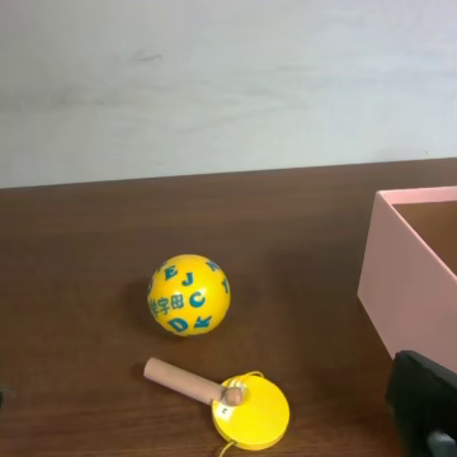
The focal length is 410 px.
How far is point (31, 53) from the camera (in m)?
0.526
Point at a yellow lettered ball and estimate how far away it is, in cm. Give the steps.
Pixel: (188, 290)
Edge pixels: (149, 295), (229, 295)
Apparent span = 229 - 149 = 80 px
Actual span: about 6.4 cm
Distance = focal length * actual span / apparent span = 410 * 6.4 / 80 = 32.8 cm
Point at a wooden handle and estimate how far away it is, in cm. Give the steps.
Pixel: (205, 391)
Edge pixels: (145, 366), (221, 397)
Apparent span = sqrt((221 - 145)^2 + (397 - 366)^2) = 82 px
Actual span: about 5.8 cm
Distance = focal length * actual span / apparent span = 410 * 5.8 / 82 = 29.0 cm
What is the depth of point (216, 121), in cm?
58.4
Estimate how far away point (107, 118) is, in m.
0.573
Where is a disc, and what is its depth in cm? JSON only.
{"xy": [253, 423], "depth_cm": 25.6}
